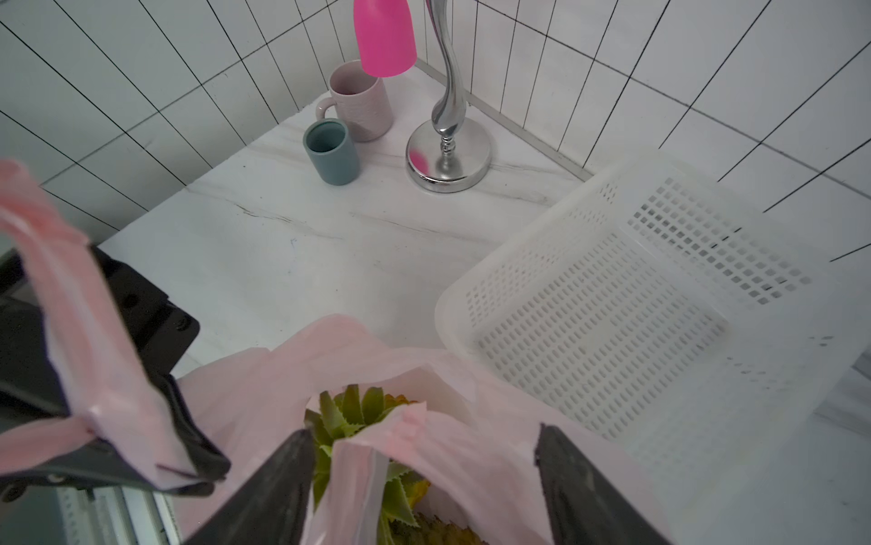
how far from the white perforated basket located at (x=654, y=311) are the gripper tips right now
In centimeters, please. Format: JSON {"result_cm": 41.9}
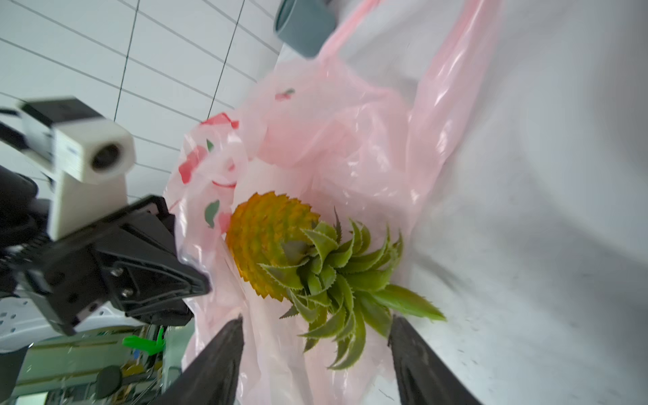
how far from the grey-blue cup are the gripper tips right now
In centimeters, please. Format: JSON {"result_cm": 37.5}
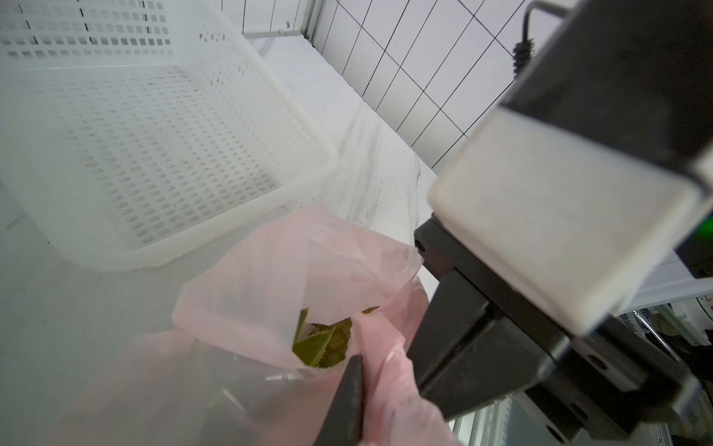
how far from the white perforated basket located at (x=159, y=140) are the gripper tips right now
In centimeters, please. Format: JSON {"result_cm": 38.2}
